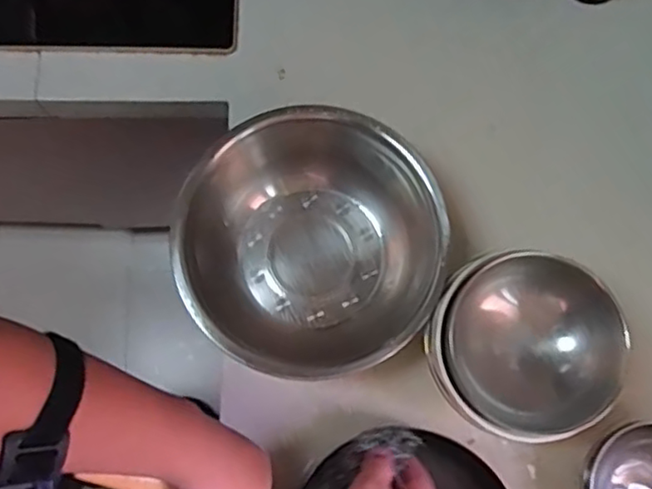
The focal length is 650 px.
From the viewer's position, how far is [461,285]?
51.7 centimetres

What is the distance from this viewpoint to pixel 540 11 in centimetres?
70.1

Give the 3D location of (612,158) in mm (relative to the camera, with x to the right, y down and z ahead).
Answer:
(307, -92, 700)

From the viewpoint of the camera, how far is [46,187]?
3.710ft

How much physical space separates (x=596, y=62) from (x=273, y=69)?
34.3cm

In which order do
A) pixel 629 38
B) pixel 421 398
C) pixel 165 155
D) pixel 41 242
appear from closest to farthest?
1. pixel 421 398
2. pixel 629 38
3. pixel 165 155
4. pixel 41 242

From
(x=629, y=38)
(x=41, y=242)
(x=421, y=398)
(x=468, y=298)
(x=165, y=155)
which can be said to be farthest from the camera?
(x=41, y=242)

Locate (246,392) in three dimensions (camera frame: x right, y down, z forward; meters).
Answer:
(-0.076, 0.142, 0.620)

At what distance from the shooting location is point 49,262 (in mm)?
1400

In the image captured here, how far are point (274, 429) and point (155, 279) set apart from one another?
3.029 ft

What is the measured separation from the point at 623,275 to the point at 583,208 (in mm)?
83

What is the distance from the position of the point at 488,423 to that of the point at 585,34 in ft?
1.412

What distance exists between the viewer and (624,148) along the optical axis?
0.694 m

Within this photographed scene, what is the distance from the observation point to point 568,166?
71.8cm

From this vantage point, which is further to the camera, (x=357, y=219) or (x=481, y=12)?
(x=481, y=12)

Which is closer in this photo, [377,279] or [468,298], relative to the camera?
[468,298]

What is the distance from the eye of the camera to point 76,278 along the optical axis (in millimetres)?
1432

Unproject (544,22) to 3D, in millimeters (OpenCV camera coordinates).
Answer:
(235, -239, 701)

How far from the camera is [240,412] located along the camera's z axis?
0.619 meters

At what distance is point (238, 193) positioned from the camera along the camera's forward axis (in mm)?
602

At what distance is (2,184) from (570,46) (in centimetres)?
92.8

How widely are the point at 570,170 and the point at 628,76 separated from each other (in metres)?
0.111

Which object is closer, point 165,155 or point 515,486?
point 515,486
